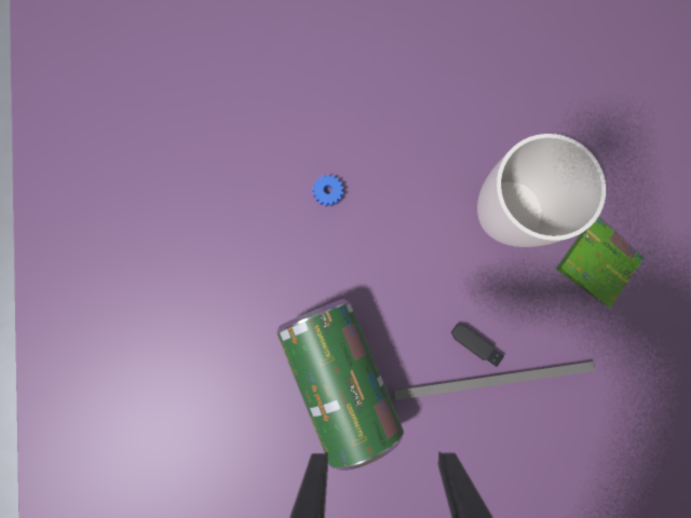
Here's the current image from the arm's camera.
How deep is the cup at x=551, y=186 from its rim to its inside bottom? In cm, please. 8
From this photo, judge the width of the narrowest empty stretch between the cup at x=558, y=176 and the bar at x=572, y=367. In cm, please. 11
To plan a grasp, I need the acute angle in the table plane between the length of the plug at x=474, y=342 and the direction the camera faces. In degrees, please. 58
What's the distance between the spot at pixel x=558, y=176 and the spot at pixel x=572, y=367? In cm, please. 17
